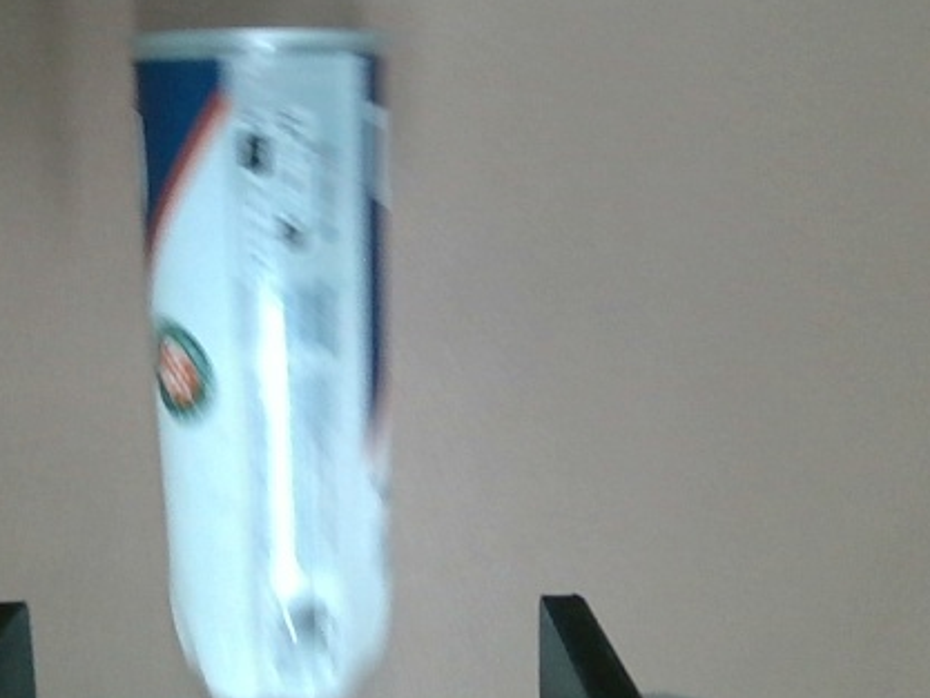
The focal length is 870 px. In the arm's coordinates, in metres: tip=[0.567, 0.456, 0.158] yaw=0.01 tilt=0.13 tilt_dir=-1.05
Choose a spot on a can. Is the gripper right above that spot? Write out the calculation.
Can: at (268, 360)
Where the gripper would land: (283, 444)
Error right in the picture ≈ -0.003 m
Error up in the picture ≈ 0.025 m
Picture right, in the arm's axes = (cos(yaw), sin(yaw)) = (cos(0.01), sin(0.01)) = (1.000, 0.010)
Picture up, in the arm's axes = (-sin(yaw), cos(yaw)) = (-0.010, 1.000)
Move = error right · picture right + error up · picture up = -0.003 · (1.000, 0.010) + 0.025 · (-0.010, 1.000) = (-0.003, 0.025) m
Goal = tip + move = (0.567, 0.456) + (-0.003, 0.025) = (0.564, 0.481) m
Distance to move = √((-0.003)² + 0.025²) = 0.025 m
Lined up (within 0.02 m)? 0.025 ≥ 0.02, so no
